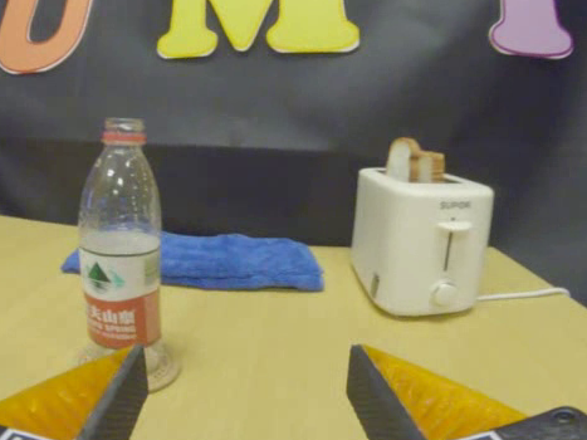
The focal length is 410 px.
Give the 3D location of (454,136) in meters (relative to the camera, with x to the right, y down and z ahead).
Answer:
(0.250, -0.142, 0.592)

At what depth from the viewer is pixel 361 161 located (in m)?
0.631

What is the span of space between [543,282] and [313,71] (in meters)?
0.498

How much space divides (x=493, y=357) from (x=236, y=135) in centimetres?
51.5

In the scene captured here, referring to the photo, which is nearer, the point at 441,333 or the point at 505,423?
the point at 505,423

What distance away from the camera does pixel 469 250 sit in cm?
41.2

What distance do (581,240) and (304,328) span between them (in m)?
0.516

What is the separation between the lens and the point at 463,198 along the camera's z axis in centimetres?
40.0

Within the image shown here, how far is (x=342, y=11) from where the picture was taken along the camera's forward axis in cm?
57.4

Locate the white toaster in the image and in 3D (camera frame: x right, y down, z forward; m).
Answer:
(422, 255), at (0.135, 0.042, 0.414)

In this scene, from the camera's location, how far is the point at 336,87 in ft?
1.985

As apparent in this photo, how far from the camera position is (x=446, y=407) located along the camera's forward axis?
0.103 metres

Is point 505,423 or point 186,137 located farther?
point 186,137

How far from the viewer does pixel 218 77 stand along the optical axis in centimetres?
63.4

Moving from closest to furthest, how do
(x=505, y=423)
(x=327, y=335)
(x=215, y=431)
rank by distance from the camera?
(x=505, y=423) < (x=215, y=431) < (x=327, y=335)

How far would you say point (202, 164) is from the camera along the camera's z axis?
0.670 m

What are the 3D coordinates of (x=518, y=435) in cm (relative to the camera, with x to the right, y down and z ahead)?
(5.5, 5.7, 7.4)

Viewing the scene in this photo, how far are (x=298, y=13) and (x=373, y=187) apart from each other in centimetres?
34.7
